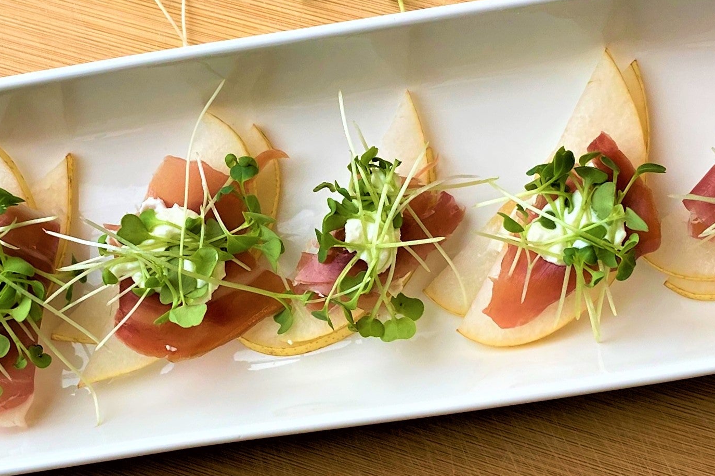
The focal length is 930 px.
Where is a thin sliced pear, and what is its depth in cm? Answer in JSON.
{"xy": [575, 137], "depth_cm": 24.5}
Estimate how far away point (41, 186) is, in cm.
25.9
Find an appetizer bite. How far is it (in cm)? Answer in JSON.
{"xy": [564, 224], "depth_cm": 22.8}
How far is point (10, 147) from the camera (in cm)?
25.9
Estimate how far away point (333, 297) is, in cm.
23.4
